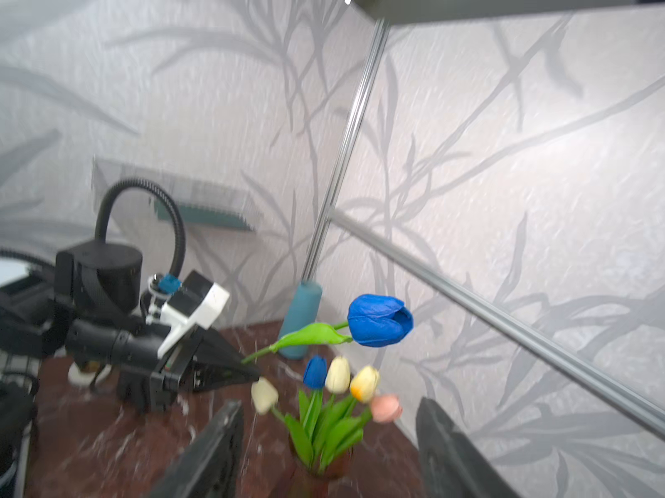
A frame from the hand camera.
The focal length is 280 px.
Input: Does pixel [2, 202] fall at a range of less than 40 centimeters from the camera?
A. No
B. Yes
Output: A. No
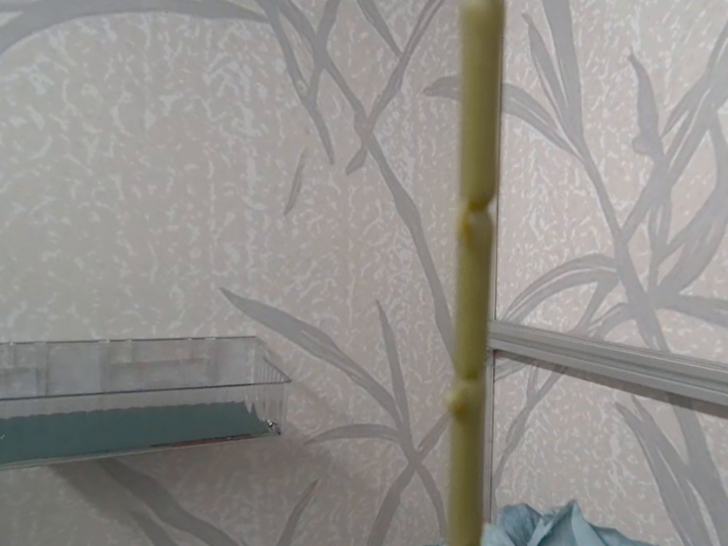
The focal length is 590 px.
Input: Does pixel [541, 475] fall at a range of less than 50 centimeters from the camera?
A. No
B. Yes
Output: A. No
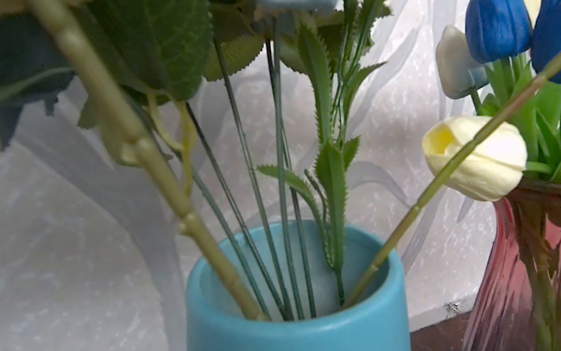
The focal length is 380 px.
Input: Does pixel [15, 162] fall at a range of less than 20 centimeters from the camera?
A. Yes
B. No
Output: B. No
